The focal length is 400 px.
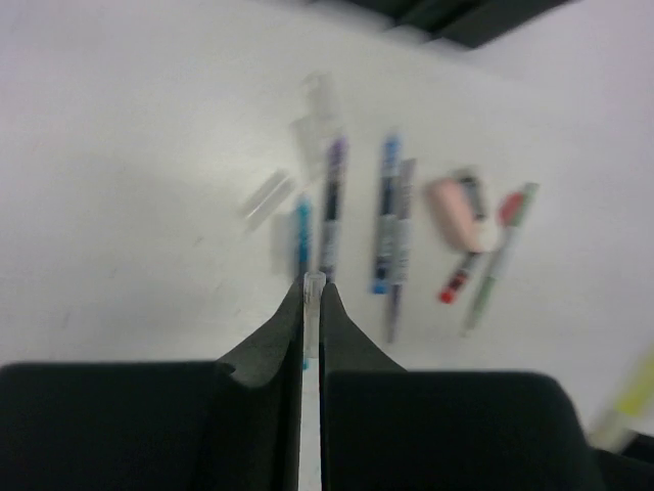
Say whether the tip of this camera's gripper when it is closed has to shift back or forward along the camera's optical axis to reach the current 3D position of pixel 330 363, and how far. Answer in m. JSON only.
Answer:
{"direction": "back", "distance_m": 0.068}

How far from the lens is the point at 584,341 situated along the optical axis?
389 mm

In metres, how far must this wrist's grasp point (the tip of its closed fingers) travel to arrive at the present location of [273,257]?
0.121

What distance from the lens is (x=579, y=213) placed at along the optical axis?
37.6 cm

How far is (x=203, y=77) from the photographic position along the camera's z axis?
0.790 feet

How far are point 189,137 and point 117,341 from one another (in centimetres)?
12.8

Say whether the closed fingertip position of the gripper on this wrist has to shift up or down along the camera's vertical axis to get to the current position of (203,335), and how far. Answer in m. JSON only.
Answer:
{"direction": "down", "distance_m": 0.030}

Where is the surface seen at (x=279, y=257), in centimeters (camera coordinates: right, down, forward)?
(-3.6, 0.6, 26.5)

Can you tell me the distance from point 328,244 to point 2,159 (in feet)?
0.615

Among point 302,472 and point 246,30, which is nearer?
point 246,30

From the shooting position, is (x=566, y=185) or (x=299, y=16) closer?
(x=299, y=16)

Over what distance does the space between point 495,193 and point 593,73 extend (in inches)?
6.60

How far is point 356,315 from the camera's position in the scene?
29.0cm

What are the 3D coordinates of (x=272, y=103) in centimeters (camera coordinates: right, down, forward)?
(-4.0, -9.4, 25.8)

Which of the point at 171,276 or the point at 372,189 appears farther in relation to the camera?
the point at 372,189

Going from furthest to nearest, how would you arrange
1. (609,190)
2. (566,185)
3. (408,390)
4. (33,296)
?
1. (609,190)
2. (566,185)
3. (33,296)
4. (408,390)

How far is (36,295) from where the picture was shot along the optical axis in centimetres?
21.4

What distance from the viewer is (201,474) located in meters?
0.039

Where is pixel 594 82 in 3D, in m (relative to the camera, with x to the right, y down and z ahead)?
(0.248, -0.158, 0.374)

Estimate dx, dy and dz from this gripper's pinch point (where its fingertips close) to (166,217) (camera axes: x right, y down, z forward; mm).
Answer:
(-92, -43, 89)

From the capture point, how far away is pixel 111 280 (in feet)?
0.748

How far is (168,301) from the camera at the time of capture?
0.788 feet

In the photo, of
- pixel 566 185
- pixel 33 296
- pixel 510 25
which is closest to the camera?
pixel 33 296

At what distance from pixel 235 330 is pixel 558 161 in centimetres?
31.8

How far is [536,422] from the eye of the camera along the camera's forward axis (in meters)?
0.031

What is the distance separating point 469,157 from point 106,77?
259 millimetres

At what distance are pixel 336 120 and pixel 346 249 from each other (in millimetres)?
90
